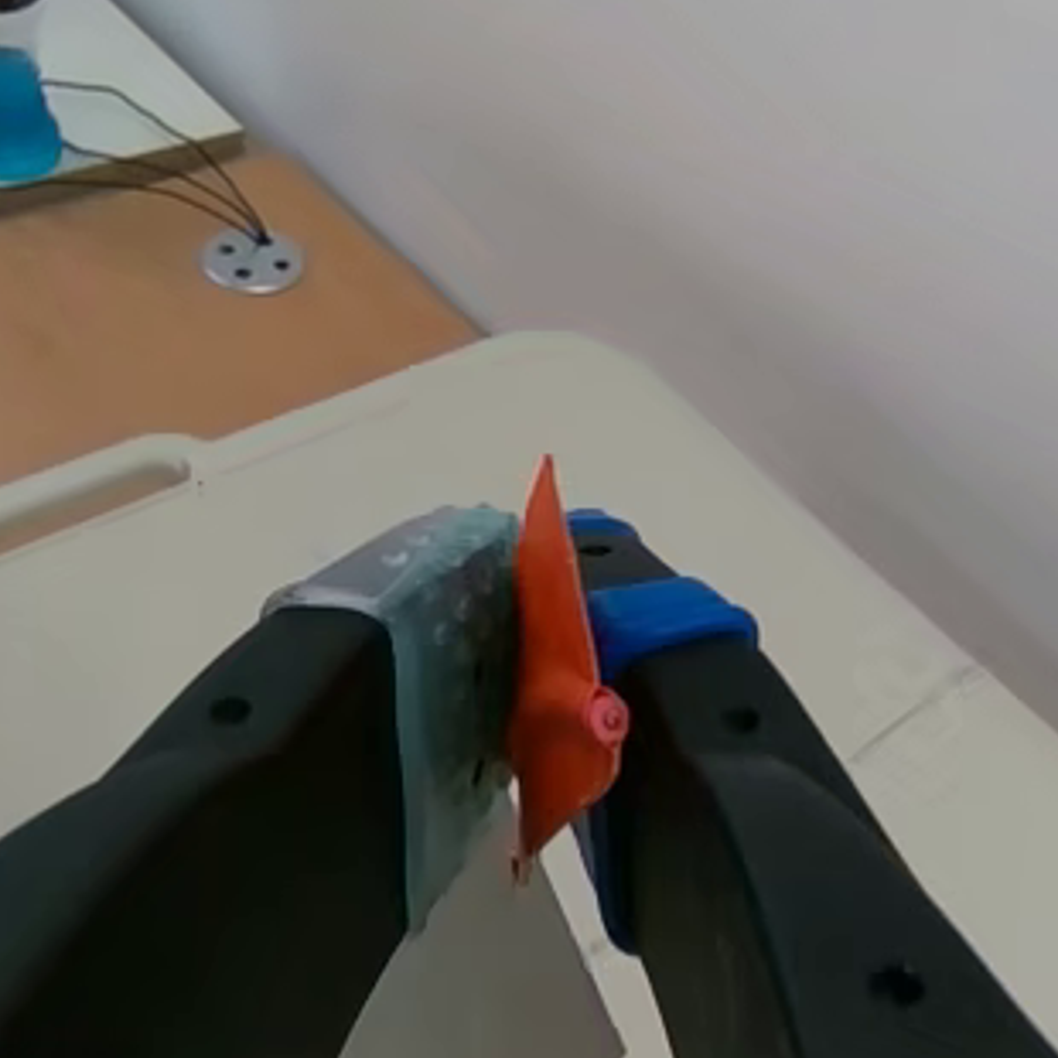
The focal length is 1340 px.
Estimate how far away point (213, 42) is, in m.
1.10
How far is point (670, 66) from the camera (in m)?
0.75
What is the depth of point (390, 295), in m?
0.99
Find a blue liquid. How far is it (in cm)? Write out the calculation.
Pixel: (8, 134)
Edges: (10, 49), (10, 179)
Size in pixels = 179 − 49 = 130 px
Physical size ≈ 9.2 cm
Depth = focal length × physical size / size in pixels = 1340 × 9.2 / 130 = 94.8 cm
